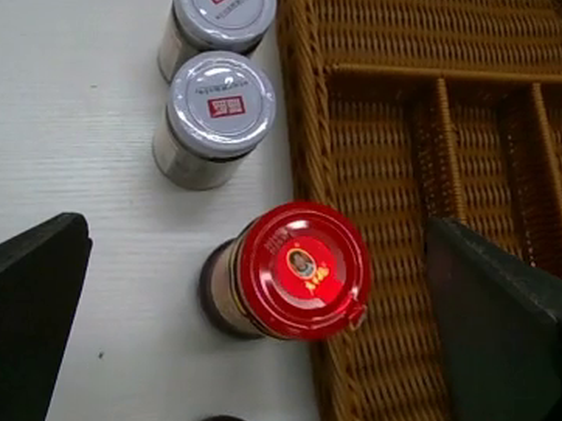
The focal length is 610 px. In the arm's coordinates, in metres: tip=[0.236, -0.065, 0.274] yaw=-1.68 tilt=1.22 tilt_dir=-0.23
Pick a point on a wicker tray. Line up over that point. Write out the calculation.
Wicker tray: at (464, 84)
Where the gripper would land: (140, 311)
Gap right in the picture ≈ 0.221 m
Gap up in the picture ≈ 0.166 m
Picture right, in the arm's axes = (cos(yaw), sin(yaw)) = (cos(-1.68), sin(-1.68)) = (-0.109, -0.994)
Picture up, in the arm's axes = (-sin(yaw), cos(yaw)) = (0.994, -0.109)
Move = gap right * picture right + gap up * picture up = 0.221 * (-0.109, -0.994) + 0.166 * (0.994, -0.109) = (0.141, -0.238) m
Target = tip + move = (0.236, -0.065) + (0.141, -0.238) = (0.377, -0.303) m
Length of the move = sqrt(0.141^2 + (-0.238)^2) = 0.277 m
Lined up to begin with (within 0.02 m)? 0.277 >= 0.02, so no
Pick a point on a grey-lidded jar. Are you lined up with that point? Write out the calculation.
Grey-lidded jar: at (219, 115)
Where the gripper would land: (140, 311)
Gap right in the picture ≈ 0.026 m
Gap up in the picture ≈ 0.099 m
Picture right, in the arm's axes = (cos(yaw), sin(yaw)) = (cos(-1.68), sin(-1.68)) = (-0.109, -0.994)
Picture up, in the arm's axes = (-sin(yaw), cos(yaw)) = (0.994, -0.109)
Move = gap right * picture right + gap up * picture up = 0.026 * (-0.109, -0.994) + 0.099 * (0.994, -0.109) = (0.096, -0.037) m
Target = tip + move = (0.236, -0.065) + (0.096, -0.037) = (0.332, -0.102) m
Length of the move = sqrt(0.096^2 + (-0.037)^2) = 0.103 m
Lined up (within 0.02 m)? 0.103 >= 0.02, so no
